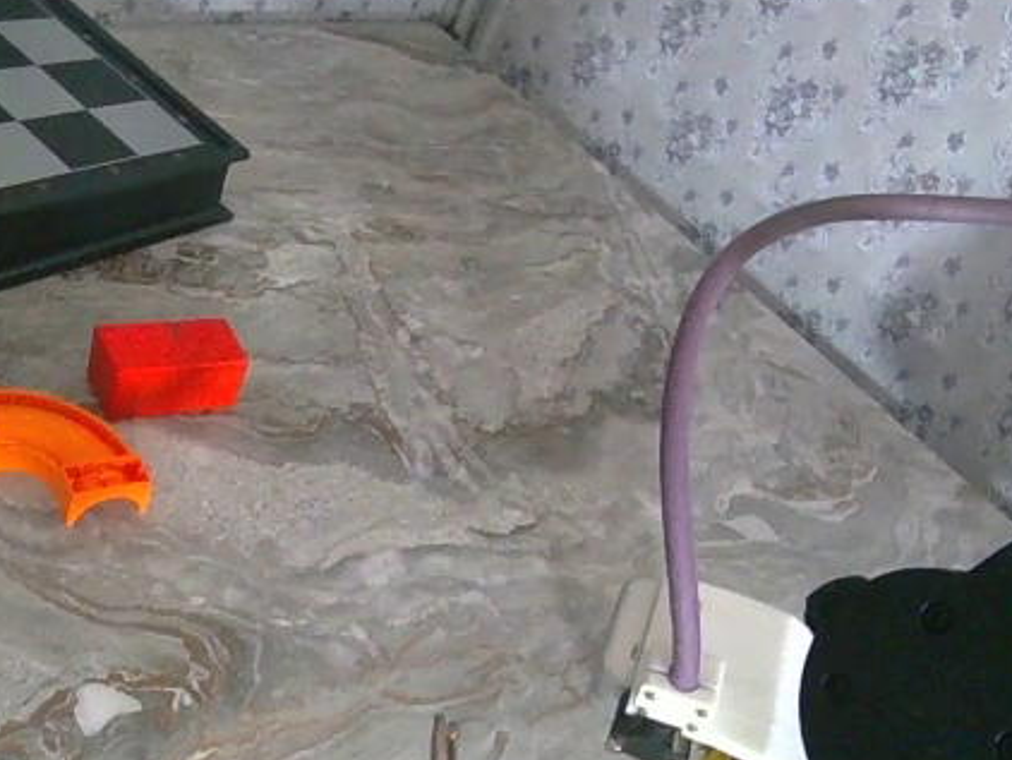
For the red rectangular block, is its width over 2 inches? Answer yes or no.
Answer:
No.
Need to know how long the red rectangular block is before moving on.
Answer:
That's around 2.6 inches.
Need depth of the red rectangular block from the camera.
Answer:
Maybe 15.3 inches.
